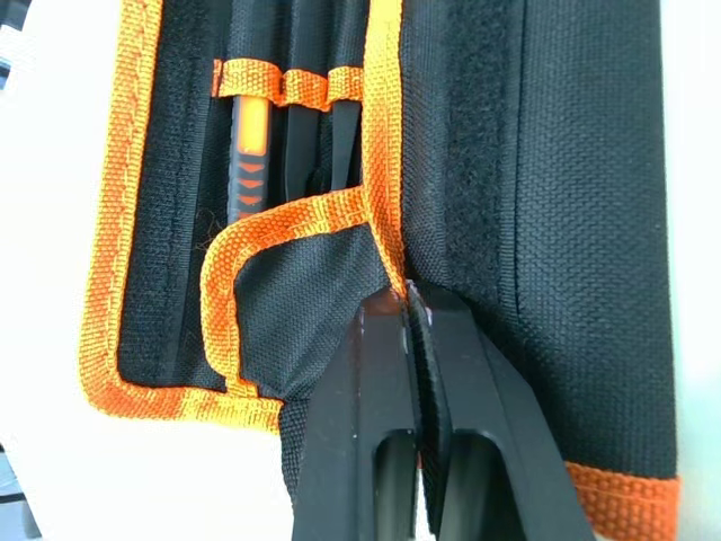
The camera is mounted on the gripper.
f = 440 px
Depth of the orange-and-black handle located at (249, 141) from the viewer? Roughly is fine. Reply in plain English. I'd estimate 11 centimeters.
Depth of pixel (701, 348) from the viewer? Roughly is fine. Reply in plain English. I'd estimate 7 centimeters.
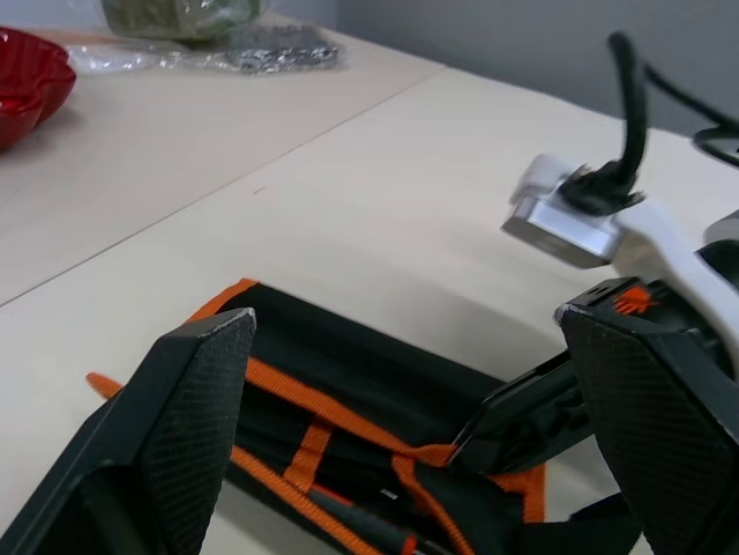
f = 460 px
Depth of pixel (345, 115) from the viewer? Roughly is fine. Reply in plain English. I'd estimate 49 centimeters.
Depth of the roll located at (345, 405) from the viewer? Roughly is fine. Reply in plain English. I'd estimate 20 centimeters.
